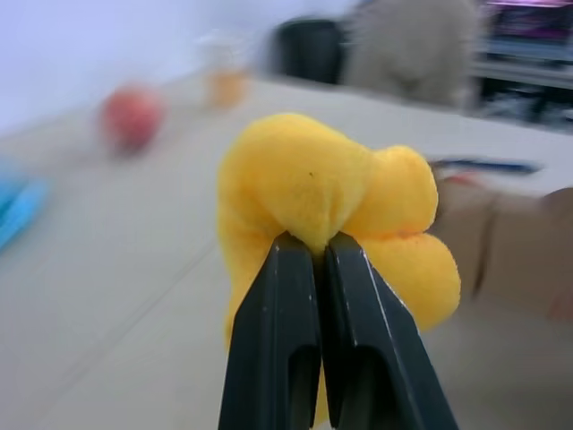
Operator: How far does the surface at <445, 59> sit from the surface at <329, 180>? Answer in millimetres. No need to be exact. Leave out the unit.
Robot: 955
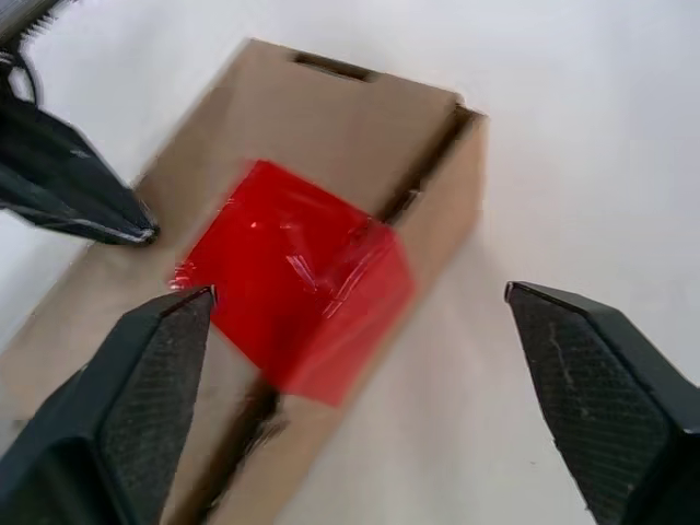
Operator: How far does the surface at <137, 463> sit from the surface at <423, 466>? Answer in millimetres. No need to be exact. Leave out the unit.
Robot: 95
